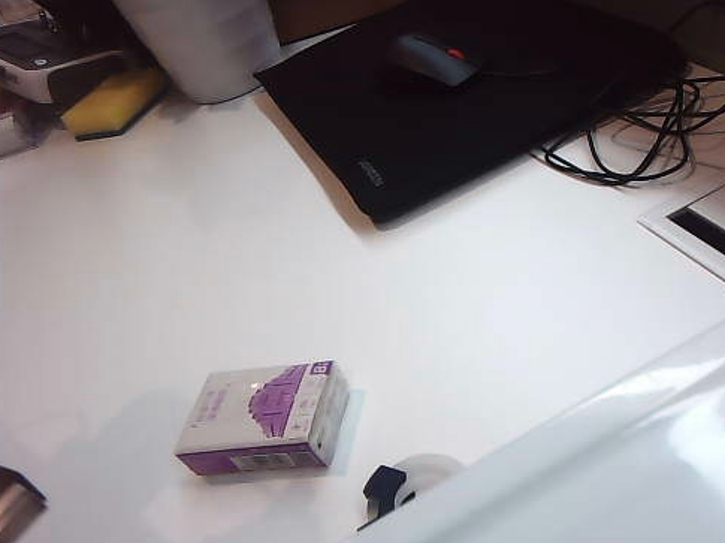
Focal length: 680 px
**What depth direction, closer to the camera or farther from it, takes the mouse to the white-and-purple box at [259, 419]?
(A) farther
(B) closer**
B

**To head to the mouse, should the white-and-purple box at [259, 419] move down or up in the image?
(A) up
(B) down**
A

**Moving the white-and-purple box at [259, 419] toward the small tape roll: is that a move to the left or to the right in this view?
(A) right
(B) left**
A

